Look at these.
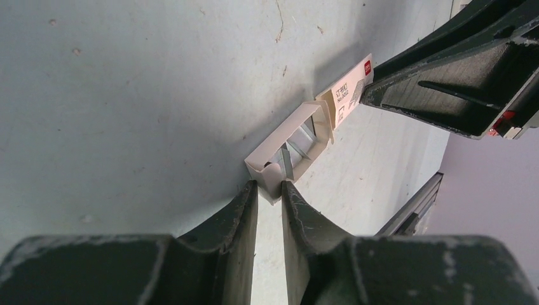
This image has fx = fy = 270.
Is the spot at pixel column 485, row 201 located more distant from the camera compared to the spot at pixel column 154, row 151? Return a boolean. true
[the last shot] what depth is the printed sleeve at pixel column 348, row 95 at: 17.7 cm
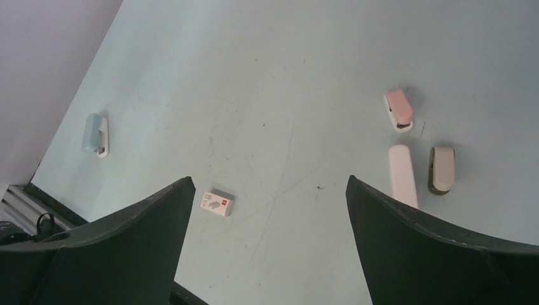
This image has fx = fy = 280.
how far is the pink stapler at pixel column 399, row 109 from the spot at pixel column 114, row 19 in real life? 82.2 cm
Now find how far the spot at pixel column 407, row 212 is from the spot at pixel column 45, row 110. 98.7 cm
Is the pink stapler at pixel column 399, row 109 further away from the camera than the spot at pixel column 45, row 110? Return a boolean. false
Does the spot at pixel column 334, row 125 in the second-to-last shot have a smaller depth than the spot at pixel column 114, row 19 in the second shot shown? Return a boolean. true
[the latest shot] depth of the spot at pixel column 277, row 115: 51.0 cm
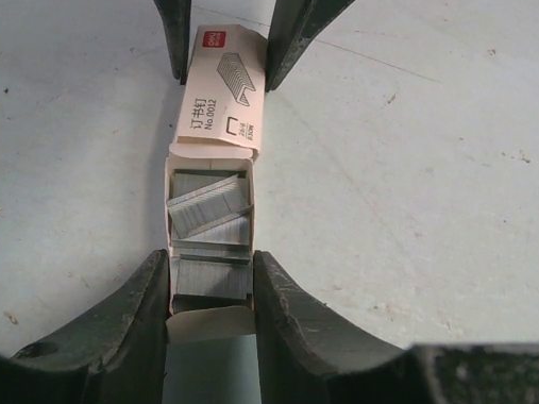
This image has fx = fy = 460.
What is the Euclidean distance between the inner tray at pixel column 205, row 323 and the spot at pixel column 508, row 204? 13.0 cm
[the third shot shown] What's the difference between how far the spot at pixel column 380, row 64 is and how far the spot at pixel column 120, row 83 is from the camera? 3.1 cm
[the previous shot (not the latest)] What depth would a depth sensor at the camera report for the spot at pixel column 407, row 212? 9.4 cm
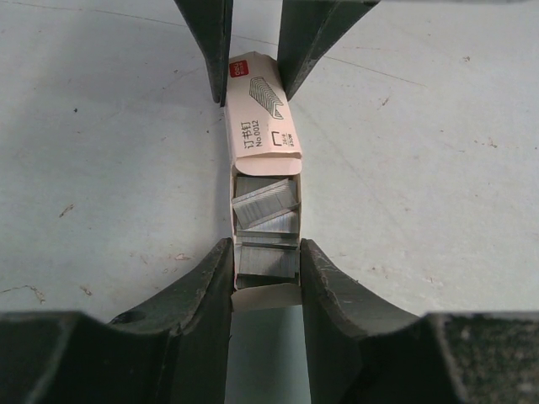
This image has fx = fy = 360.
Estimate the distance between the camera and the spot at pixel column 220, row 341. 9.5 cm
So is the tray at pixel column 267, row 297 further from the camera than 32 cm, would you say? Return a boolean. false
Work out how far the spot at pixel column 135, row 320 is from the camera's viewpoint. 6.9 cm
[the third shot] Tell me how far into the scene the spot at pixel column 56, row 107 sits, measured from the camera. 16.9 cm
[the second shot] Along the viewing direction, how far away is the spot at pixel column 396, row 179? 36.8 cm
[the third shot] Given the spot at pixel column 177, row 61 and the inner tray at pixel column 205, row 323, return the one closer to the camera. the inner tray at pixel column 205, row 323
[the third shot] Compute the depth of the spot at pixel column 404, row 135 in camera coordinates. 19.5 cm
